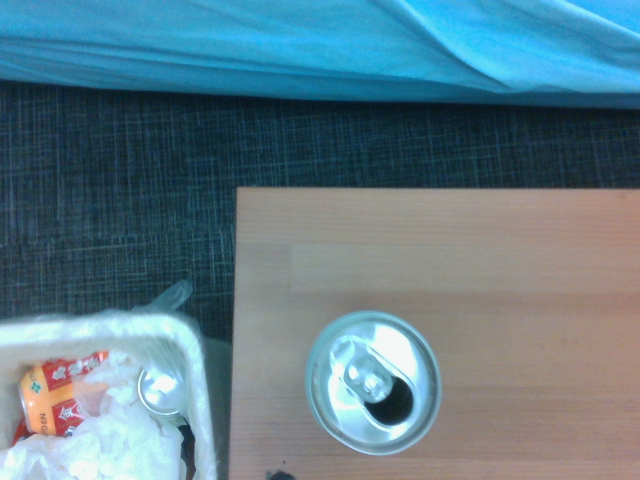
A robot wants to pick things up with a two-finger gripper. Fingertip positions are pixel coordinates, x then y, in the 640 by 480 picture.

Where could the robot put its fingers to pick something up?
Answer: [[305, 434], [434, 319]]

